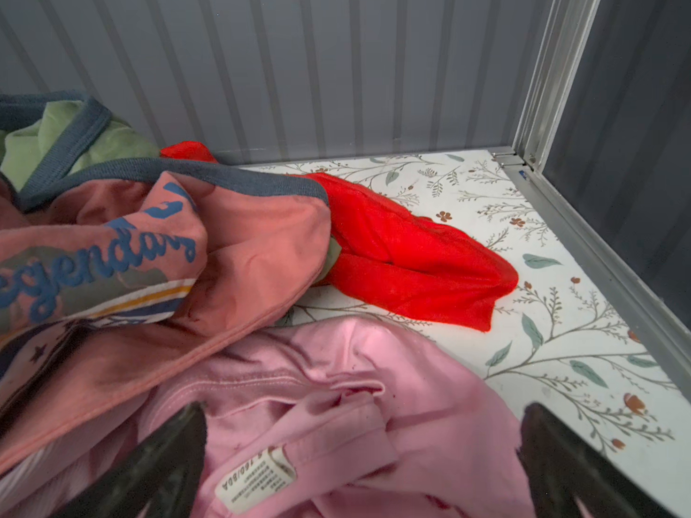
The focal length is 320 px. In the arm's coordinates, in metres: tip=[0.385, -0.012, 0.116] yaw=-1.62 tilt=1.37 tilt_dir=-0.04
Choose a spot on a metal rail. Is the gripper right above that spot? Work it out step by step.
Metal rail: pixel (637, 296)
Spot straight below the gripper: (364, 501)
Offset right in the picture ≈ 0.242 m
Offset up in the picture ≈ 0.145 m
Picture right, in the arm's axes = (cos(yaw), sin(yaw)) = (cos(-1.62), sin(-1.62)) = (-0.049, -0.999)
Picture up, in the arm's axes = (-sin(yaw), cos(yaw)) = (0.999, -0.049)
Move = offset right × picture right + offset up × picture up = 0.242 × (-0.049, -0.999) + 0.145 × (0.999, -0.049) = (0.133, -0.249) m
Target = tip + move = (0.385, -0.012) + (0.133, -0.249) = (0.518, -0.261) m
Distance to move = √(0.133² + (-0.249)²) = 0.282 m
Lined up (within 0.02 m)? 0.282 ≥ 0.02, so no
